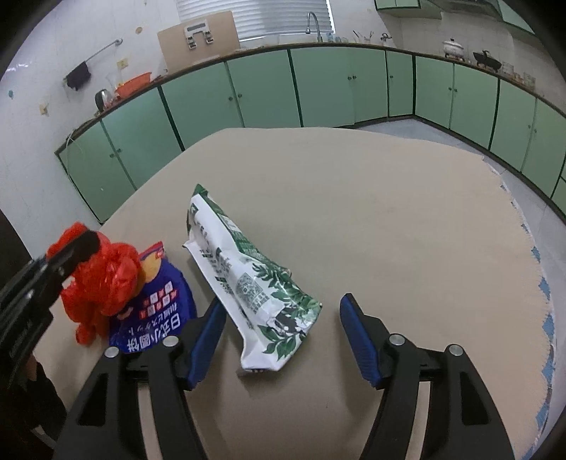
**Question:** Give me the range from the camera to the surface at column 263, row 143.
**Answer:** About 337 mm from the camera.

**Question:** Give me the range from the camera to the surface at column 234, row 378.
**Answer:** About 109 mm from the camera.

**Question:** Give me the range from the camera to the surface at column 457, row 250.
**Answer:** About 133 mm from the camera.

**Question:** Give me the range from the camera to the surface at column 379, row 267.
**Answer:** About 143 mm from the camera.

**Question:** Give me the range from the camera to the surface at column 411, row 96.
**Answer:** About 1588 mm from the camera.

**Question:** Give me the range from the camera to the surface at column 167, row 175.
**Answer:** About 339 mm from the camera.

